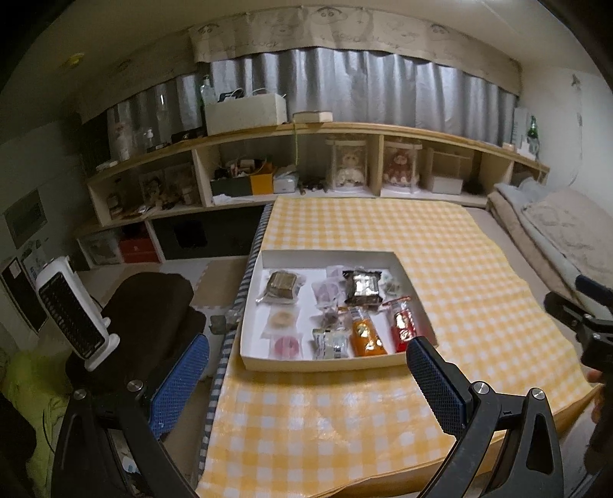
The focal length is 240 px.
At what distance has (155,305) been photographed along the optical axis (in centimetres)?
53.2

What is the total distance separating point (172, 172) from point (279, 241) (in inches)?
32.11

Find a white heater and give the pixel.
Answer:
(73, 310)

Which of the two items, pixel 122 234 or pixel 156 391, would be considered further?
pixel 122 234

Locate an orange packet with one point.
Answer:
[367, 337]

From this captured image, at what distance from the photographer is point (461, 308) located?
455 mm

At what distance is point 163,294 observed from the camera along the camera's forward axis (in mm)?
562

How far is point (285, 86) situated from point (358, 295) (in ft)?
3.295

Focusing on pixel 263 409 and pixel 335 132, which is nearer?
pixel 263 409

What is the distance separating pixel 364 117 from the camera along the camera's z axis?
948mm

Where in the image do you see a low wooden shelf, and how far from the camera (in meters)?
[345, 128], 0.717 meters

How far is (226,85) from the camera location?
0.823 metres

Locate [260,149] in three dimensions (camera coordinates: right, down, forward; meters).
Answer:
(-0.225, -0.566, 1.020)

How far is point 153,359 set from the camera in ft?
1.372

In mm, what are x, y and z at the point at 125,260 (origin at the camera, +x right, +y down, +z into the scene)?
(-1033, -40, 1059)

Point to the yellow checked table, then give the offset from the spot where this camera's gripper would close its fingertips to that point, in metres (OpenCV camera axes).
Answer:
(441, 268), offset (0.361, -0.031, 0.438)

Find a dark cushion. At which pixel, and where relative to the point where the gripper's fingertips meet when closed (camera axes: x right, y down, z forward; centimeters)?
[153, 307], offset (-40.7, 7.0, 39.7)

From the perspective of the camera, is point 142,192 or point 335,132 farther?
point 142,192

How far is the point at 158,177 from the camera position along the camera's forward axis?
1003mm

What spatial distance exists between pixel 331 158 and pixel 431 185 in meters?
0.473

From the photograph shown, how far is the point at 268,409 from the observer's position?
0.982ft

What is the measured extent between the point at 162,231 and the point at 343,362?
3.428ft

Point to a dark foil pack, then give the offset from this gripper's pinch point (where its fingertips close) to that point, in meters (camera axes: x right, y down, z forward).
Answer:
(362, 285), offset (0.110, 0.002, 0.332)
